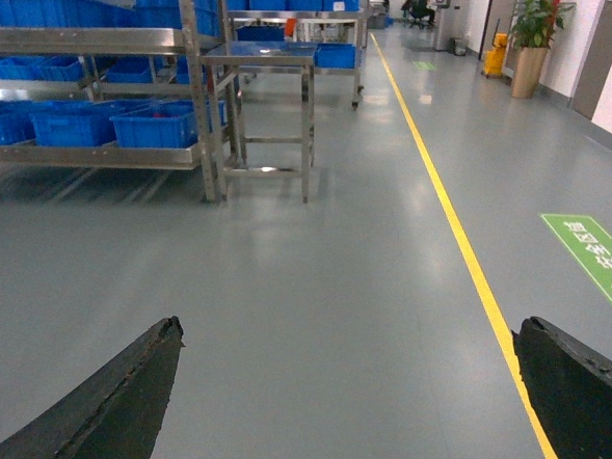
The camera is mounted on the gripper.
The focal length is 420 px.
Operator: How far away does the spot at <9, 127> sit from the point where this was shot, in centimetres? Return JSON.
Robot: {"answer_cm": 215.3}
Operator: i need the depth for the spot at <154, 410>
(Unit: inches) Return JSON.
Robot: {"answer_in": 3.4}
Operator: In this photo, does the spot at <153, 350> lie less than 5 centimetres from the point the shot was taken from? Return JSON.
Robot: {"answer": false}
